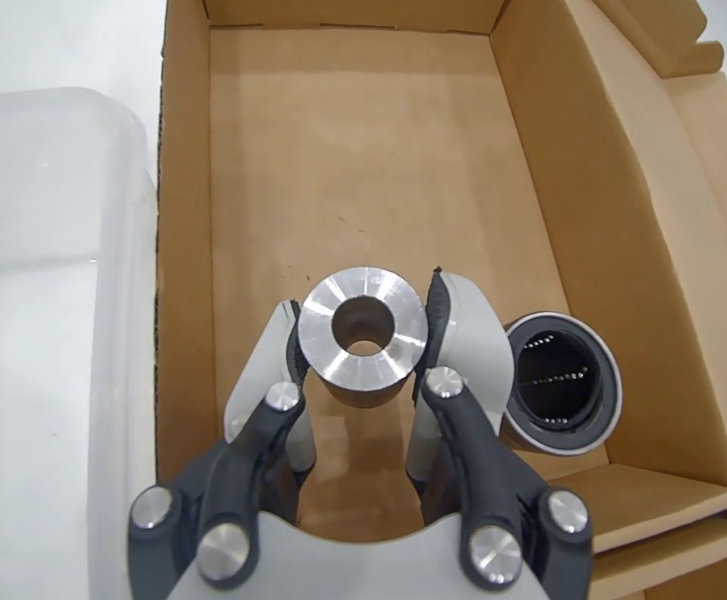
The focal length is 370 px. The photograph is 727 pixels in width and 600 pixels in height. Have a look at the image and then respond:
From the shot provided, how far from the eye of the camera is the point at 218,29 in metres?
0.240

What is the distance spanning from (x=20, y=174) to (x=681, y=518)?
0.272m

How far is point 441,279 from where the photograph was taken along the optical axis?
0.116 meters

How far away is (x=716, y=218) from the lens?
0.814 feet

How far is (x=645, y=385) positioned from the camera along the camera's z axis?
0.545ft

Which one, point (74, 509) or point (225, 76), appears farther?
point (225, 76)

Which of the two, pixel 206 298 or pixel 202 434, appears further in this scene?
pixel 206 298

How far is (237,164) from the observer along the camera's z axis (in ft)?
0.699

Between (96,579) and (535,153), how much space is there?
27.8 cm

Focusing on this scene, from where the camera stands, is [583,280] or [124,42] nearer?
[583,280]

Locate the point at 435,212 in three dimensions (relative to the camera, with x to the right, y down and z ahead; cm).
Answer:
(4.3, -5.3, 21.9)

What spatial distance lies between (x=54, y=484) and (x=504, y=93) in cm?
35.0

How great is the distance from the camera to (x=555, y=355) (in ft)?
0.453

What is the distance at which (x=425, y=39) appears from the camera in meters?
0.259

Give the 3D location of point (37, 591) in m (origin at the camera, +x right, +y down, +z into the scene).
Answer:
(-0.146, 0.129, 0.149)

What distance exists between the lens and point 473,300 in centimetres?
10.7

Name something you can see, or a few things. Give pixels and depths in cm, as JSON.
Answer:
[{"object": "silver metal bushing", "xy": [398, 333], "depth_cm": 10.7}, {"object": "black-rimmed linear bearing", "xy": [561, 381], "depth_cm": 13.8}]

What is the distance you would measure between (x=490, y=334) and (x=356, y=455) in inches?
4.27
